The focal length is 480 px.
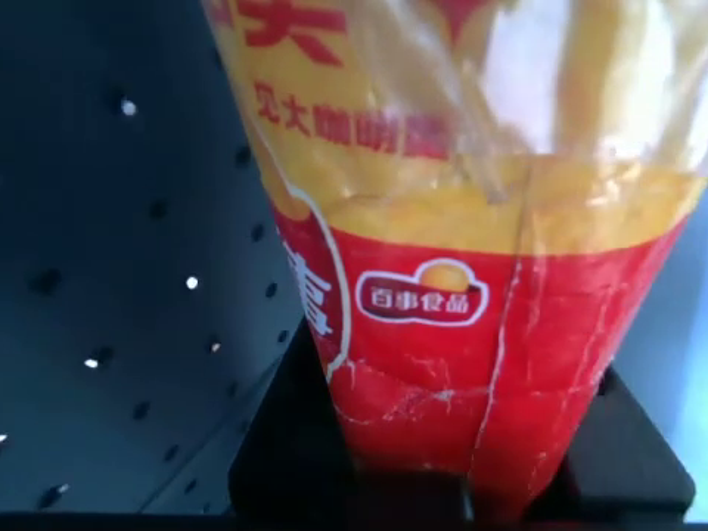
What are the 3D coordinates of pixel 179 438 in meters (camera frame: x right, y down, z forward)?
(-0.051, 0.051, 0.146)

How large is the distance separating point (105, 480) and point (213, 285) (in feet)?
0.18

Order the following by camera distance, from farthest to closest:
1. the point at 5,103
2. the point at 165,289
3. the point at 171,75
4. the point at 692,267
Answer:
the point at 692,267
the point at 165,289
the point at 171,75
the point at 5,103

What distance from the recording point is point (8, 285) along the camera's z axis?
83 mm

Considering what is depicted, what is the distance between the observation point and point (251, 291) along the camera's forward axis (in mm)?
147

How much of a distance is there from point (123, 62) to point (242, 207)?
1.88 inches

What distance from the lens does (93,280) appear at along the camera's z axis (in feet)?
0.32

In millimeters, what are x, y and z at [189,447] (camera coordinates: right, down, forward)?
(-50, 56, 153)

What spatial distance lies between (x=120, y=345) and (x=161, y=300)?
1.3cm

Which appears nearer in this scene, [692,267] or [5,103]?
[5,103]

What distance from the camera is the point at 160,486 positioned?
5.83 inches

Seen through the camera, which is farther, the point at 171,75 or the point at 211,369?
the point at 211,369

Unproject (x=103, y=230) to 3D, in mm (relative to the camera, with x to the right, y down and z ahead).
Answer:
(-47, -7, 95)

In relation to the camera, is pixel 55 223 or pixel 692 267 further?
pixel 692 267

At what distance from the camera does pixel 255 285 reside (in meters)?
0.15

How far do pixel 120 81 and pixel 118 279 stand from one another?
0.04 m

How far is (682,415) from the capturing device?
22.1 cm

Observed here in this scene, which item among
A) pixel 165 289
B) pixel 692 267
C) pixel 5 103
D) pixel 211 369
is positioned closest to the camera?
pixel 5 103

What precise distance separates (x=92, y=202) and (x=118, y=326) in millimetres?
31

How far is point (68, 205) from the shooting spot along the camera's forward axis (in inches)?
3.40

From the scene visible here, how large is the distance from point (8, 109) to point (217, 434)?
0.12m

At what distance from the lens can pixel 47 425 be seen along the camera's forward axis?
4.05 inches

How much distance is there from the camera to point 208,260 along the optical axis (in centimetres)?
12.4
